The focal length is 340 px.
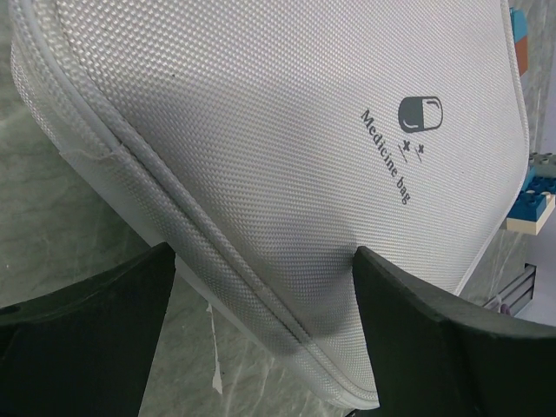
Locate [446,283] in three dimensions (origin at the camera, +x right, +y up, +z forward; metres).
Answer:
(0.102, -0.044, 0.203)

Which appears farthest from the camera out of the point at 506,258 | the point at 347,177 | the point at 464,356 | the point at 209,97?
the point at 506,258

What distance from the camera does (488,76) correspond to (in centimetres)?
20.7

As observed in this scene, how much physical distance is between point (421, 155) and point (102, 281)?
15.4 centimetres

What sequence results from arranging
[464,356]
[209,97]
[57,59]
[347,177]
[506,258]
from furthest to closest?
1. [506,258]
2. [347,177]
3. [209,97]
4. [57,59]
5. [464,356]

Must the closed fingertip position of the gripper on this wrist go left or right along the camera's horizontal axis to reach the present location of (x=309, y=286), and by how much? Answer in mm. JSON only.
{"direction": "right", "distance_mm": 19}

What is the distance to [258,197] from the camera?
12.0 cm

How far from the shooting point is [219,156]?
0.366 ft

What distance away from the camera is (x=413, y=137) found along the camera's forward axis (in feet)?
0.550

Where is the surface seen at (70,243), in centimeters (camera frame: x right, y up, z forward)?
(-9.9, -1.6, 16.3)

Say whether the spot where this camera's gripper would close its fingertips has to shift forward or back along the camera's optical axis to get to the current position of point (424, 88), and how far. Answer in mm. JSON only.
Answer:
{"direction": "forward", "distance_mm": 20}

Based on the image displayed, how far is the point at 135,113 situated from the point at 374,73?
10.4 cm

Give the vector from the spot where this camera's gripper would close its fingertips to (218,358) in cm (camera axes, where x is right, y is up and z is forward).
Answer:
(-3.3, -8.1, 7.7)

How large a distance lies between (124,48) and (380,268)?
0.103 meters

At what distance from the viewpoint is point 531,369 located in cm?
4.9

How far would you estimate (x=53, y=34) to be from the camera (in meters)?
0.087

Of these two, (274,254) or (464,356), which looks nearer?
(464,356)

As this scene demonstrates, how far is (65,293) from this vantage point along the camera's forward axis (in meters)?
0.089

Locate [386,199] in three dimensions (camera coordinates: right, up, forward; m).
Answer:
(0.052, 0.005, 0.160)

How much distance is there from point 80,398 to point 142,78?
0.085 m

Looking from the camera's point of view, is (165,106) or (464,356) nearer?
(464,356)

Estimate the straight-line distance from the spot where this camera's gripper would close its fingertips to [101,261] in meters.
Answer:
0.087

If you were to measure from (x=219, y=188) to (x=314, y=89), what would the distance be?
0.055 meters

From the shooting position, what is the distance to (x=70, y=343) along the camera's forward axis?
0.245 feet

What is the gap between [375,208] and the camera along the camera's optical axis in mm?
157

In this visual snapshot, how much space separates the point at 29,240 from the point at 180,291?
0.081 meters

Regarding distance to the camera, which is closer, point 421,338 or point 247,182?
point 421,338
